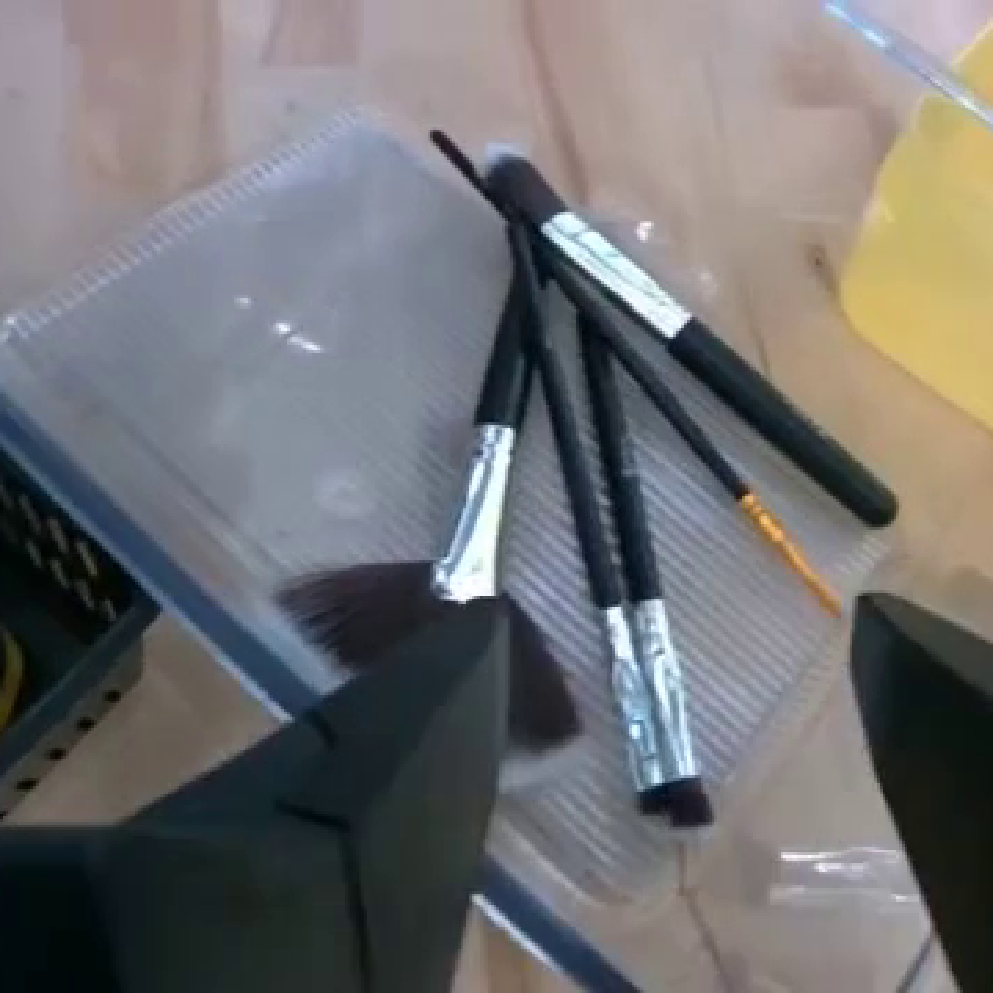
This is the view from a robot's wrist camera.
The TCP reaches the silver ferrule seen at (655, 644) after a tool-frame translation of 0.002 metres left, 0.054 metres down and 0.094 metres forward.
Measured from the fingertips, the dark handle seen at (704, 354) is 0.149 metres away.
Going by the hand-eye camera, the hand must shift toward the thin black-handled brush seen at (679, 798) down.
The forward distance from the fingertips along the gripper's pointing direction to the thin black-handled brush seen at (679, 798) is 0.070 metres.
